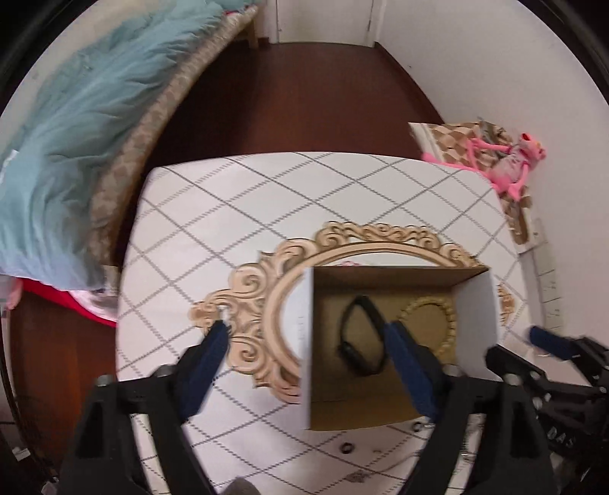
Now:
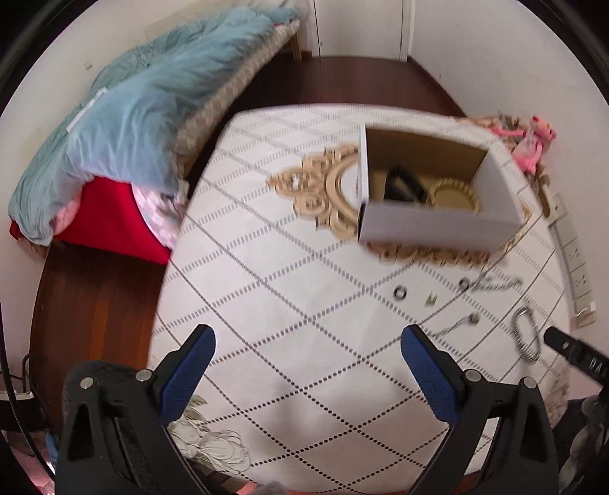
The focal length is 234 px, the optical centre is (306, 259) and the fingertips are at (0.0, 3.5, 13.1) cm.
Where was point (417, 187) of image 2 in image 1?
[381, 327]
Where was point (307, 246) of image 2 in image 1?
[247, 408]
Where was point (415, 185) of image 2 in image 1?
[380, 322]
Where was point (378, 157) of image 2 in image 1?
[333, 280]
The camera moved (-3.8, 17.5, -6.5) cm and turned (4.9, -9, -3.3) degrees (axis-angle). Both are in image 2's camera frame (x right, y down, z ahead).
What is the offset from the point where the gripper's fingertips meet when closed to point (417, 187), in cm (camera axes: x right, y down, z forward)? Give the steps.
Match in image 1: (381, 327)
Lens distortion: too large to triangulate
Depth ~ 25.2 cm
Right of the camera ~ 13.4 cm
Down from the camera ~ -8.7 cm
From the fingertips = (right, down, depth) - fingertips = (13.4, -8.7, 25.2) - (0.0, 3.5, 13.1) = (13.4, -12.2, 12.1) cm
Would the fingertips close on that exact spot? no
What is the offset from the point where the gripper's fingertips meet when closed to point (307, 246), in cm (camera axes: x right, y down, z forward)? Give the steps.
Match in image 1: (247, 408)
Lens distortion: too large to triangulate
Depth ~ 25.2 cm
Right of the camera = (x - centre x) * depth / focal length = (307 - 306) * 25.2 / 234 = 0.1 cm
Down from the camera = (y - centre y) * depth / focal length = (246 - 259) * 25.2 / 234 = -1.4 cm
From the fingertips = (right, down, depth) - fingertips = (0.1, -1.4, 25.2) - (0.0, 3.5, 13.1) = (0.1, -4.9, 12.1) cm
Would the fingertips close on that exact spot? no
